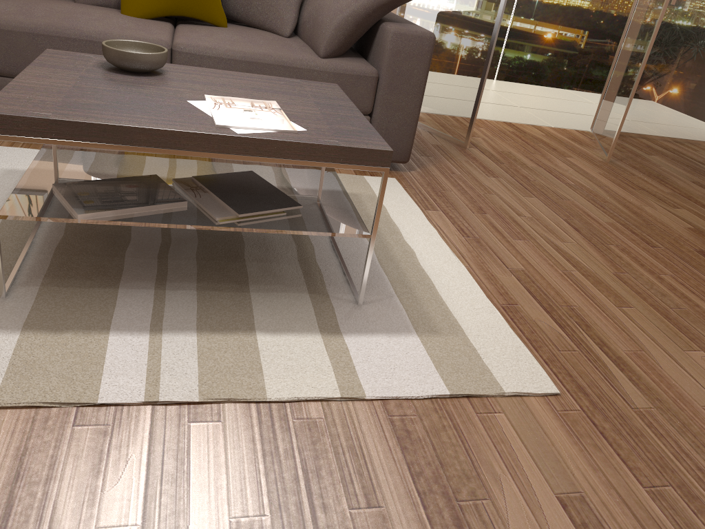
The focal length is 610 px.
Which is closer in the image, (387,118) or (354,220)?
(354,220)

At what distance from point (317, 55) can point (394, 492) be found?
235 cm

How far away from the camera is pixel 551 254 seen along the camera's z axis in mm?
2770

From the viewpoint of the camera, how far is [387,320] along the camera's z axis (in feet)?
6.66

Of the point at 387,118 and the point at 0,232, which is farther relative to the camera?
the point at 387,118

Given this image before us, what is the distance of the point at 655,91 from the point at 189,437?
5.17m

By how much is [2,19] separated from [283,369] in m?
2.12

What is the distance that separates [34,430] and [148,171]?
3.36 ft

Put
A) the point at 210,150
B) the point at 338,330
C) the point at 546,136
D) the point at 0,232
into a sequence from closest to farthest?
the point at 210,150 → the point at 338,330 → the point at 0,232 → the point at 546,136

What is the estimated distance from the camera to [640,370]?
2.03 meters

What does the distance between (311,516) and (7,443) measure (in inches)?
27.0

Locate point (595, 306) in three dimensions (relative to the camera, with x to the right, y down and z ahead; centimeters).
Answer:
(95, 17, 238)

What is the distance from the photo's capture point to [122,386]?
5.07ft

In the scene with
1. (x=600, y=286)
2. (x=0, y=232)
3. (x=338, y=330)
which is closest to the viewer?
(x=338, y=330)

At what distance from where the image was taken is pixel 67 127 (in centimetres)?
160

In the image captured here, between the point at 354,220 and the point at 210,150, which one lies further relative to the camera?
the point at 354,220

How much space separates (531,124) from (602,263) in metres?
2.67

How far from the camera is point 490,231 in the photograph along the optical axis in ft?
9.50

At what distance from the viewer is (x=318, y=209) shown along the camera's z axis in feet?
6.85

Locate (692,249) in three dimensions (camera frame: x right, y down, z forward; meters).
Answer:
(1.74, -0.08, 3.13)

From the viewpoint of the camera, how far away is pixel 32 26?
2681mm

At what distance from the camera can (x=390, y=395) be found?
1691 millimetres

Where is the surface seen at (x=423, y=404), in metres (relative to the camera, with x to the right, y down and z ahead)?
(0.20, 0.39, 1.69)
